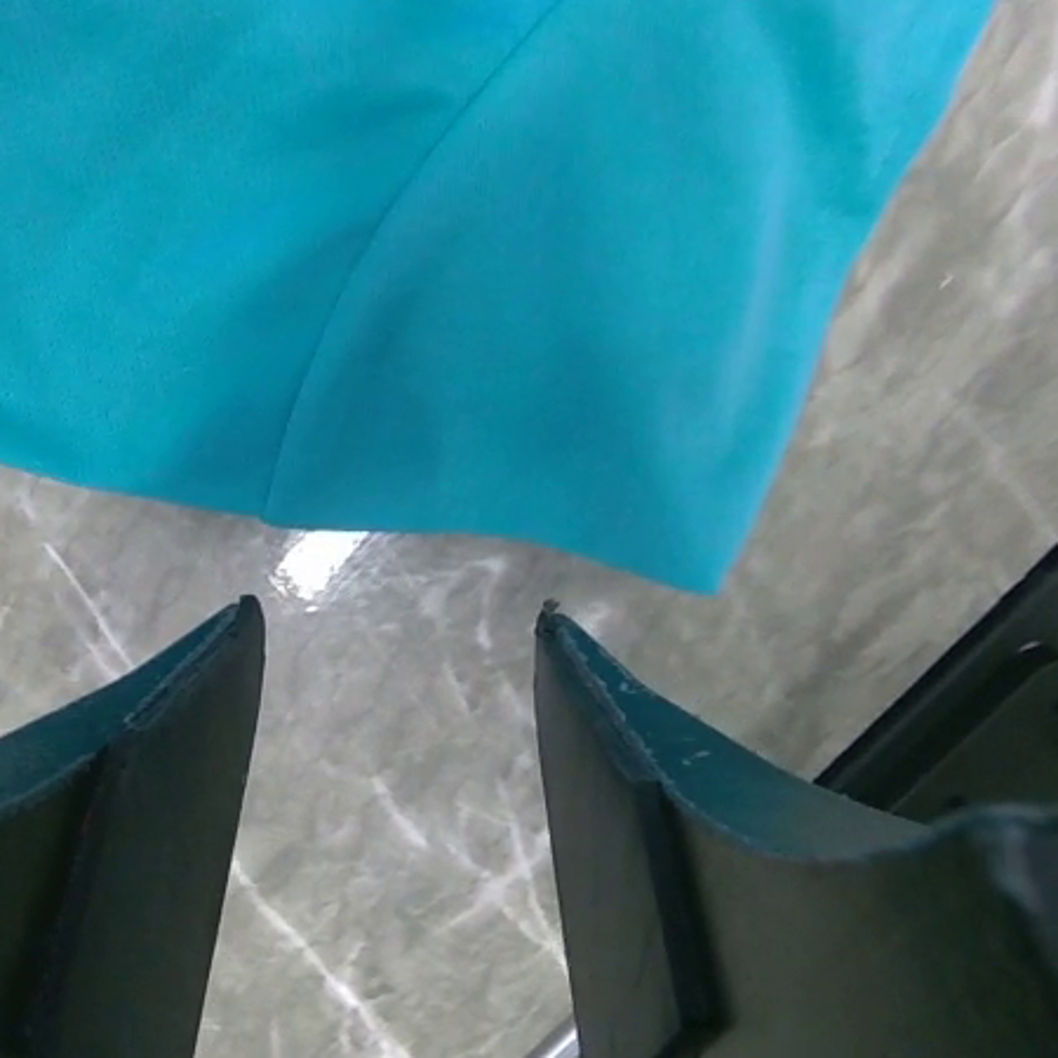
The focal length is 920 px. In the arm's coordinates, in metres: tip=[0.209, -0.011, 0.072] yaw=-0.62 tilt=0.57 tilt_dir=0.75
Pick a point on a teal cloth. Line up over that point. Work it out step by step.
Teal cloth: pixel (304, 238)
Spot straight below the gripper: (375, 512)
Offset right in the image ~ -0.014 m
Offset up in the image ~ 0.059 m
Image right, in the arm's axes = (cos(yaw), sin(yaw)) = (cos(-0.62), sin(-0.62)) = (0.814, -0.581)
Image up, in the arm's axes = (-sin(yaw), cos(yaw)) = (0.581, 0.814)
Move = offset right * image right + offset up * image up = -0.014 * (0.814, -0.581) + 0.059 * (0.581, 0.814) = (0.023, 0.056) m
Target = tip + move = (0.209, -0.011) + (0.023, 0.056) = (0.232, 0.045) m
Length of the move = sqrt(0.023**2 + 0.056**2) = 0.061 m
Already lined up (within 0.02 m)? 0.061 >= 0.02, so no
